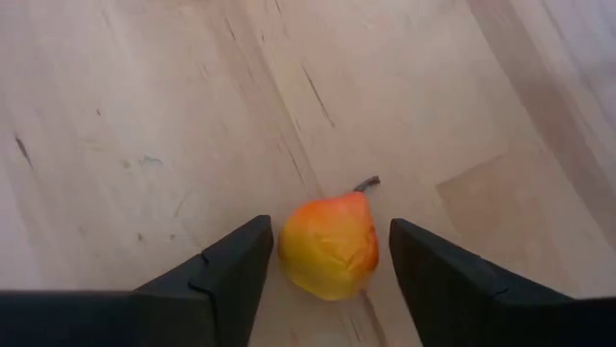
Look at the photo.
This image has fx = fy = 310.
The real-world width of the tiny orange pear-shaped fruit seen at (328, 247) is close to 3.0 centimetres.
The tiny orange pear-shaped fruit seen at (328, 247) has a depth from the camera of 8.6 centimetres.
